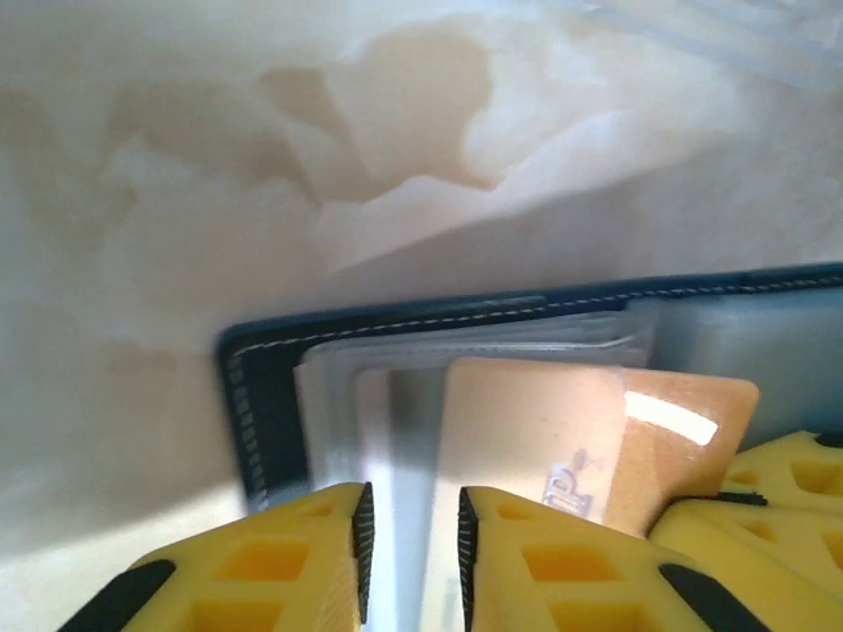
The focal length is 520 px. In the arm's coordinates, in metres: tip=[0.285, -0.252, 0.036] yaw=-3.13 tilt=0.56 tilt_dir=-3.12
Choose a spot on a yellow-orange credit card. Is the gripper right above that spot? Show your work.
Yellow-orange credit card: at (553, 421)
Where the gripper would land: (392, 479)
Error right in the image: about 0.026 m
Error up in the image: about 0.013 m
Image right, in the arm's axes = (cos(yaw), sin(yaw)) = (cos(-3.13), sin(-3.13)) = (-1.000, -0.012)
Image up, in the arm's axes = (-sin(yaw), cos(yaw)) = (0.012, -1.000)
Move = error right * image right + error up * image up = 0.026 * (-1.000, -0.012) + 0.013 * (0.012, -1.000) = (-0.026, -0.013) m
Target = tip + move = (0.285, -0.252) + (-0.026, -0.013) = (0.259, -0.265) m
Length of the move = sqrt((-0.026)^2 + (-0.013)^2) = 0.029 m
Lined up (within 0.02 m)? 0.029 >= 0.02, so no
